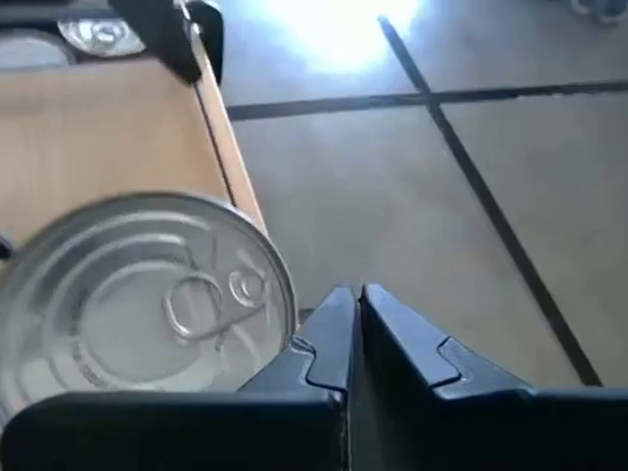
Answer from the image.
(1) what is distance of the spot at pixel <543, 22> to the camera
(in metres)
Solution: 2.369 metres.
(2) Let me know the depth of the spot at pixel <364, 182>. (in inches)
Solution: 59.5 inches.
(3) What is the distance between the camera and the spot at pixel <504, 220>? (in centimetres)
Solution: 154.1 centimetres.
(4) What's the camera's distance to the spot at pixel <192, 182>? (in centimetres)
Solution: 22.2 centimetres.
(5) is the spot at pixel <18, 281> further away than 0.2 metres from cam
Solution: No.
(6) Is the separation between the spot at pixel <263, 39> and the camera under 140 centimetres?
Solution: No.
